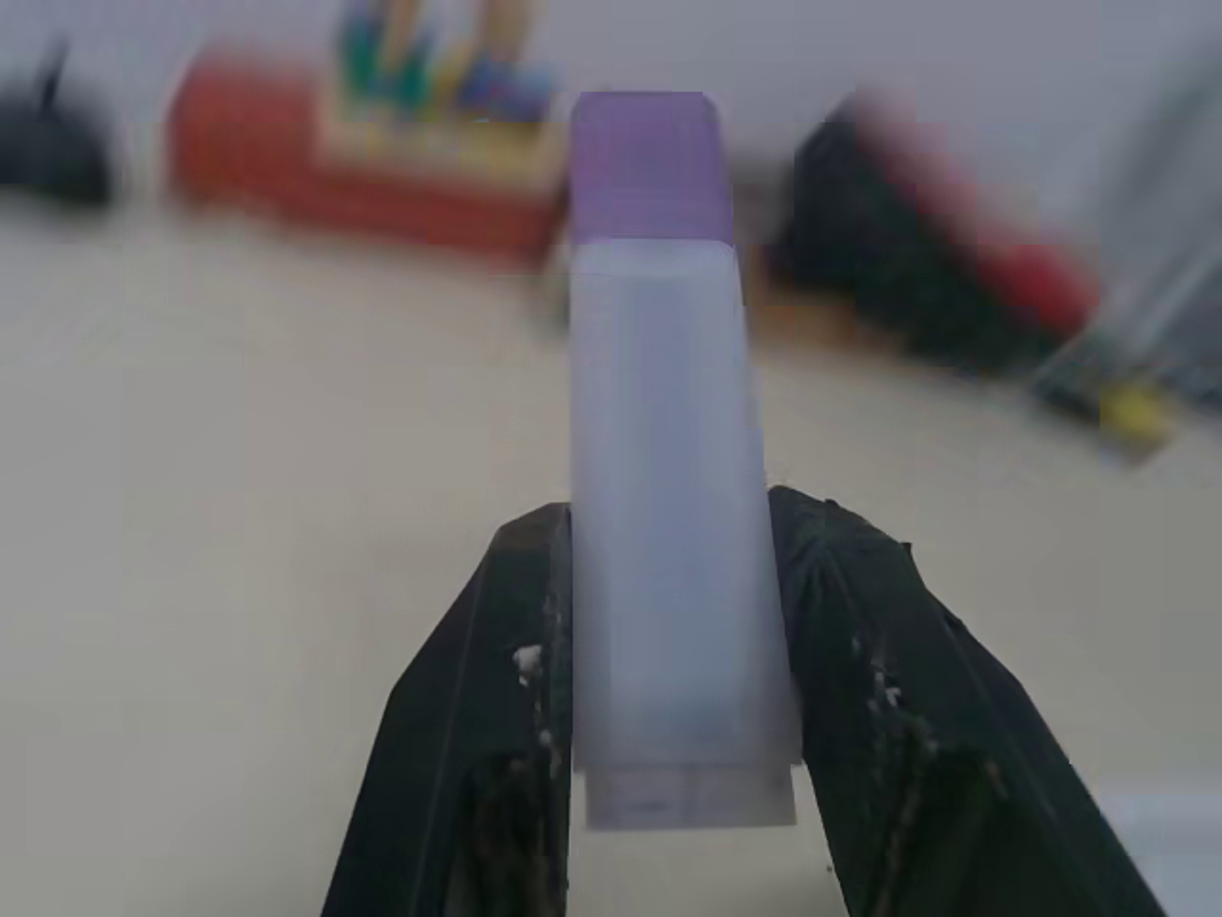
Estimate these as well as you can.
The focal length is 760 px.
What's the purple-capped marker's width? Use a full sentence.
The purple-capped marker has a width of 0.024 meters.
How far does the purple-capped marker lie from the point of view of this shot? Use a full sentence.
In camera coordinates, the purple-capped marker has a depth of 0.091 meters.
